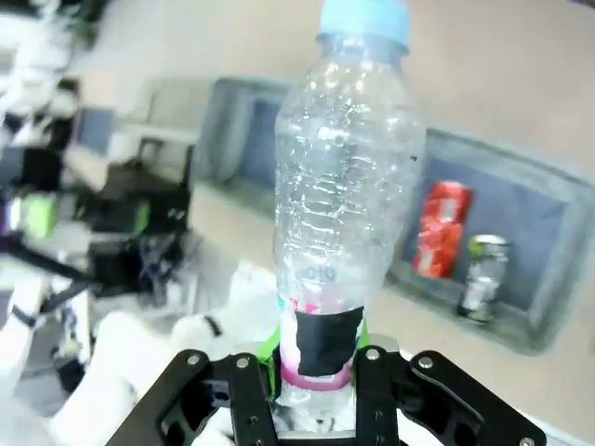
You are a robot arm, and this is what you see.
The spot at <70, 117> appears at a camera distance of 1.65 metres.
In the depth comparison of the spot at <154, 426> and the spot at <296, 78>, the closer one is the spot at <154, 426>.
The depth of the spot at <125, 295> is 2.45 metres.
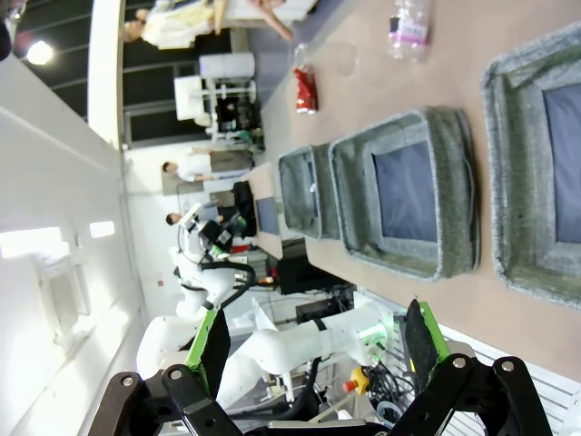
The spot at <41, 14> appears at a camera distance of 4.29 metres.
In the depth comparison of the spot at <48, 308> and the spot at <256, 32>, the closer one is the spot at <48, 308>.
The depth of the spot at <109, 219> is 4.29 metres.
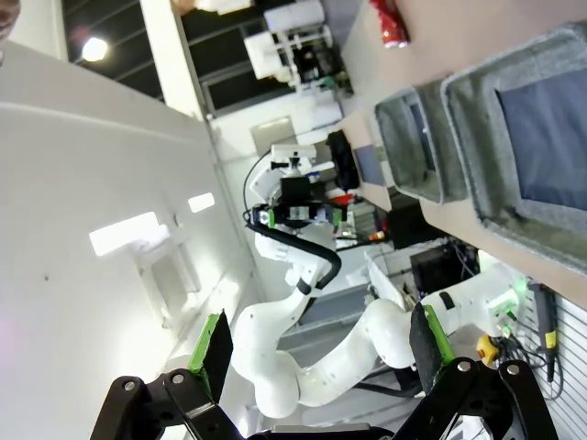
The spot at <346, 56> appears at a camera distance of 3.87 metres.
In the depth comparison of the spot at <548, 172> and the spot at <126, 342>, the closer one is the spot at <548, 172>.
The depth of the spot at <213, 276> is 3.94 metres.
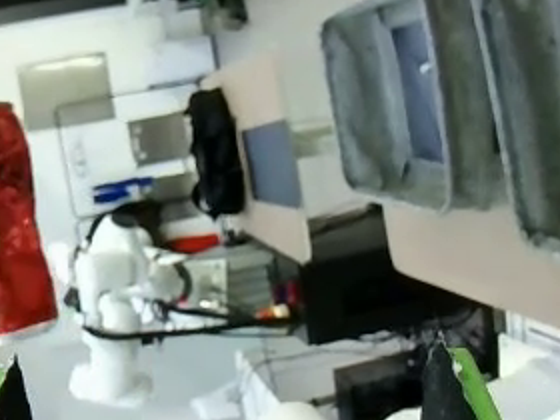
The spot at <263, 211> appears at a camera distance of 2.25 metres.
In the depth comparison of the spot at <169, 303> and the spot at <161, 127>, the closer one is the spot at <169, 303>.
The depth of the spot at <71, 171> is 5.38 metres.
